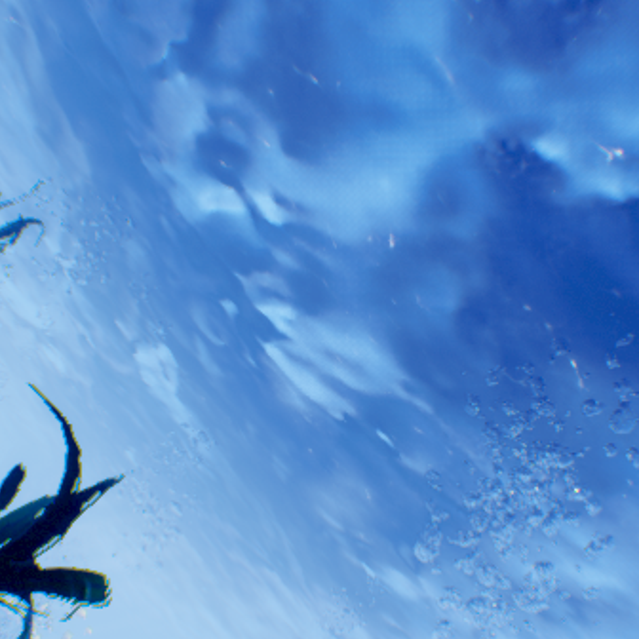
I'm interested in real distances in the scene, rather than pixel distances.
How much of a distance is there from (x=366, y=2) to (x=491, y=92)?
2.06 m

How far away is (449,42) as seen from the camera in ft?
25.3

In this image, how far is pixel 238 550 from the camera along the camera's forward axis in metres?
26.0

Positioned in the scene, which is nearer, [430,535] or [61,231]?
[430,535]

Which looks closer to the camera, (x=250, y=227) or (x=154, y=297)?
(x=250, y=227)

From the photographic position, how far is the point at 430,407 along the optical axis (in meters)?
11.5

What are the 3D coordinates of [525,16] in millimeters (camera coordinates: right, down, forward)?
(2239, -3227, 6960)

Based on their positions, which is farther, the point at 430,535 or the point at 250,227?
the point at 430,535

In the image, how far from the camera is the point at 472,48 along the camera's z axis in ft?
24.8

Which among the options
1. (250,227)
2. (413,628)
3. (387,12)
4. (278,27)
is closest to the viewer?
(387,12)

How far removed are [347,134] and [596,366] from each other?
197 inches

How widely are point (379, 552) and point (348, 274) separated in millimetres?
8973

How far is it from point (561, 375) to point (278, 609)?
22.4 meters

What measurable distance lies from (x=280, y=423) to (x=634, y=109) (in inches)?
464

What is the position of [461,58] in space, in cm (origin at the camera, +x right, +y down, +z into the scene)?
(172, -309, 771)

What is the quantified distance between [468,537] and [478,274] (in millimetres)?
6639

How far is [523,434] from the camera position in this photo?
10112mm

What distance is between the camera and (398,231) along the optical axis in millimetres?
9814

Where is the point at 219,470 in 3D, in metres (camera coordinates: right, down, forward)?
(-3.66, 5.66, 21.97)

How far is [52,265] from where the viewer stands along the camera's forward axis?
74.1ft

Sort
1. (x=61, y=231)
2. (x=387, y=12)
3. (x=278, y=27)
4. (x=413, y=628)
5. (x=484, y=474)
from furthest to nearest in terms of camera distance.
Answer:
(x=61, y=231) → (x=413, y=628) → (x=484, y=474) → (x=278, y=27) → (x=387, y=12)

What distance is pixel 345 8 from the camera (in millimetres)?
8520

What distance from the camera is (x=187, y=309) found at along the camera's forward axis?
16646 mm
